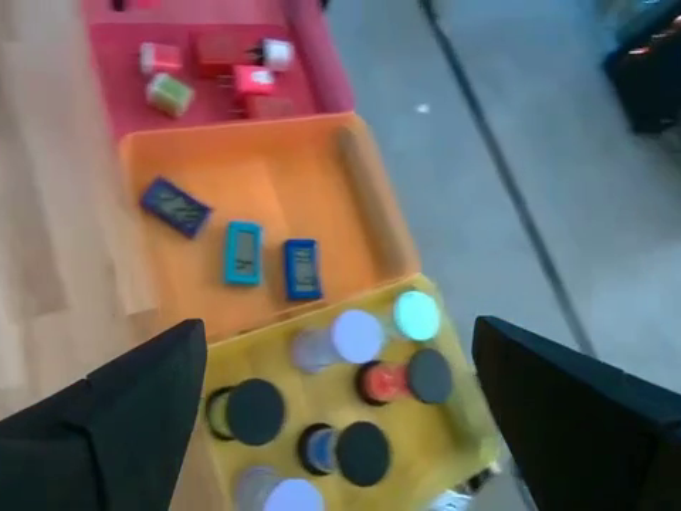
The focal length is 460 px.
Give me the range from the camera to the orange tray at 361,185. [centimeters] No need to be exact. Maybe 52 cm.
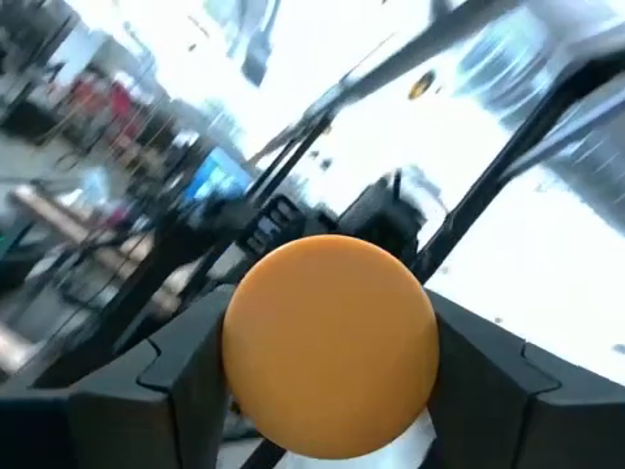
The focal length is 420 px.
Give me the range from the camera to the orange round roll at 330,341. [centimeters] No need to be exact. Maybe 8 cm.
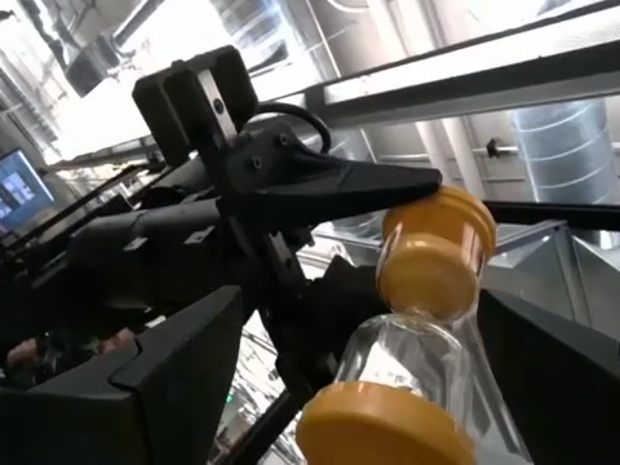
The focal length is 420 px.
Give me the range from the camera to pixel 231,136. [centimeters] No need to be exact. Maybe 18 cm.
